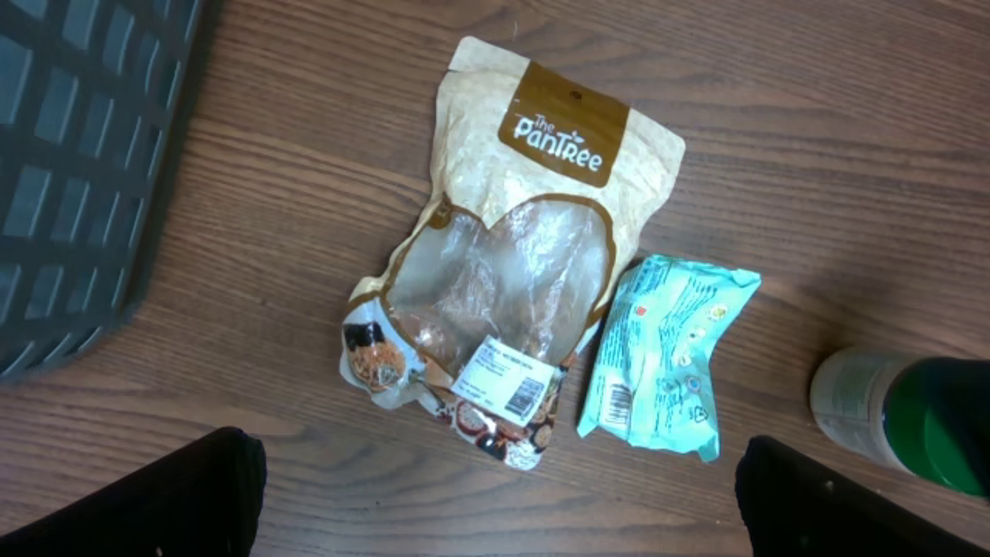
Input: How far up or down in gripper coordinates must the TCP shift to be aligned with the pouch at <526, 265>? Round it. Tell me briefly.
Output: Go 4 centimeters down.
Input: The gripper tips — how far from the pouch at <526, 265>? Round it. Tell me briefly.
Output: Distance from the fingertips to the pouch at <526, 265>: 19 centimeters.
